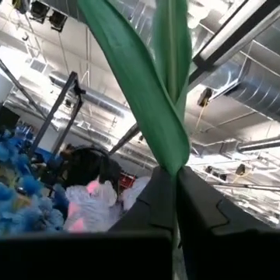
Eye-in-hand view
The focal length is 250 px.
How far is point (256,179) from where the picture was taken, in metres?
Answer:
approx. 5.067m
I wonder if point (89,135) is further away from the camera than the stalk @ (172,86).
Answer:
yep
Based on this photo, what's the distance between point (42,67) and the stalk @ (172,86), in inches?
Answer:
approx. 226.3in
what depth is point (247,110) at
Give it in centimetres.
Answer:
approx. 379.2cm
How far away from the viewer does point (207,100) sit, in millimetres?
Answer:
approx. 3541mm
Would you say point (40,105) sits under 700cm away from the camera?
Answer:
yep
